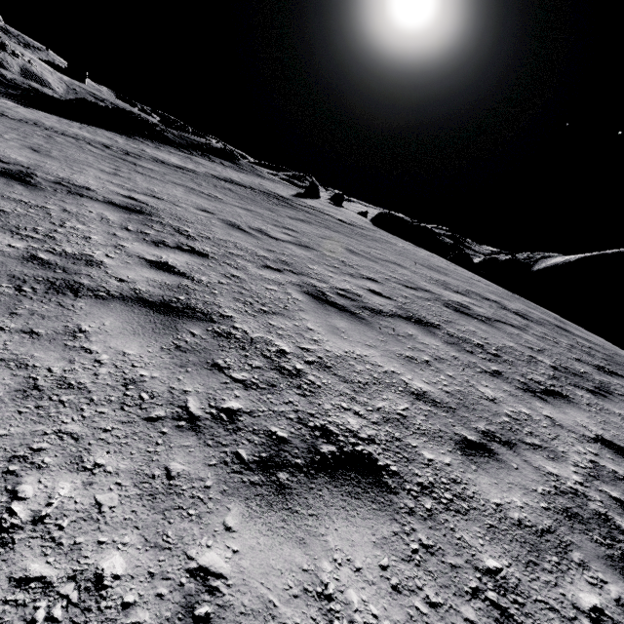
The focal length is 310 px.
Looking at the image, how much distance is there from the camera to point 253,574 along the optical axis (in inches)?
51.6

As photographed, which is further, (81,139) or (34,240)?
(81,139)

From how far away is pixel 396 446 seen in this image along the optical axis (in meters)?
2.36

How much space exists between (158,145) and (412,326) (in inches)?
1153

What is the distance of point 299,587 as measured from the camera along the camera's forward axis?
1.32 meters

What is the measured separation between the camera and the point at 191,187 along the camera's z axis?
39.1 feet

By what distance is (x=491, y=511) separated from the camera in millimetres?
2082

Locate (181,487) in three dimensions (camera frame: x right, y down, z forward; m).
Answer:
(-0.64, 0.87, 1.54)

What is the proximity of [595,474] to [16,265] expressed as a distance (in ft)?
18.8

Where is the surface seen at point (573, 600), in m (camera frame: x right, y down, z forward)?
(1.42, 1.57, 1.70)

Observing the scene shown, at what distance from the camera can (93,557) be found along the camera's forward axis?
1188 mm

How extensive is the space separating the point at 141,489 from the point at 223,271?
3488mm

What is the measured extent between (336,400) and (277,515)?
1164 mm

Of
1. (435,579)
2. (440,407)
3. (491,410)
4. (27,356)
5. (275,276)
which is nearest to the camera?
(435,579)

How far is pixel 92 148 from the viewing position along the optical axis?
12602 mm

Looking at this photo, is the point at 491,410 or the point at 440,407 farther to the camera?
the point at 491,410

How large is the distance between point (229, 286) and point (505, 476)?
3.53 meters

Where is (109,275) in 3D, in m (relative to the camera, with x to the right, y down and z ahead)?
(-2.14, -0.39, 3.30)

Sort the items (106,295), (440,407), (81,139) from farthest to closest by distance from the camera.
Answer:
(81,139), (440,407), (106,295)

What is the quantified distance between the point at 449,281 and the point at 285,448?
36.0 ft

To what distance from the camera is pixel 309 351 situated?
3.25 metres

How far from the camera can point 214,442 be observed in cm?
184

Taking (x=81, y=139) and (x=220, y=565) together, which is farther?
(x=81, y=139)
